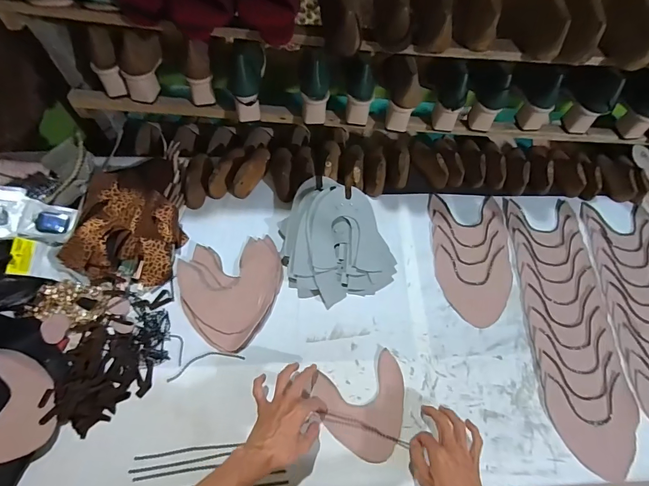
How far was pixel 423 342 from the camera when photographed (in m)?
0.690

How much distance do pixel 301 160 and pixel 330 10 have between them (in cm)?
30.9

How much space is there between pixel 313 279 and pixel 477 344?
13.42 inches

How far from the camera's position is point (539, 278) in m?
0.756

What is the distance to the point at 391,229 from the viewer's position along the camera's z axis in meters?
0.793

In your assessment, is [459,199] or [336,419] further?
[459,199]

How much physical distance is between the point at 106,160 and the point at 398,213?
26.23 inches

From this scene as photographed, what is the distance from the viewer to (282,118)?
78.1 centimetres

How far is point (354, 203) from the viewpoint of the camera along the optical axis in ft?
2.328

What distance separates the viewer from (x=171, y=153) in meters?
0.828

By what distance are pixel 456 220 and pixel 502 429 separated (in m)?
0.419

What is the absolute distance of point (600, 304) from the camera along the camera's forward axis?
2.403ft

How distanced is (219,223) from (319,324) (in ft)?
1.008

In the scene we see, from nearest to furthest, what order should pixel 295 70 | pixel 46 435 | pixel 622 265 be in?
pixel 46 435
pixel 622 265
pixel 295 70

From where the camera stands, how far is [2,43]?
0.807m

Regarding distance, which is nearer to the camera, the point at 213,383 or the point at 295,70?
the point at 213,383

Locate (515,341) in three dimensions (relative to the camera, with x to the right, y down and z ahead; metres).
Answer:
(0.373, 0.192, 0.699)

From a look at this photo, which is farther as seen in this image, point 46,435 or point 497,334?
point 497,334

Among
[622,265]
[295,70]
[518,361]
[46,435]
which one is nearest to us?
[46,435]

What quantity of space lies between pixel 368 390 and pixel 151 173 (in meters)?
0.620

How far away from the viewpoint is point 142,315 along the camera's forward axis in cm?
69.0

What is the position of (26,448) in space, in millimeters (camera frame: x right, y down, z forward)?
(-452, 312, 564)

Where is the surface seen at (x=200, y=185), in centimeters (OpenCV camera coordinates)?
(-26.8, -12.4, 79.2)
